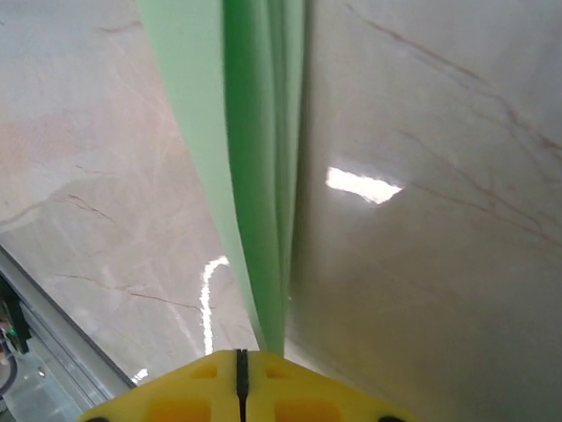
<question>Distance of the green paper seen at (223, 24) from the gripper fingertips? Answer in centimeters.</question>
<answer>~7.1 cm</answer>
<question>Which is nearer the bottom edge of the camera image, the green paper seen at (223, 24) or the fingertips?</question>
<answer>the fingertips</answer>
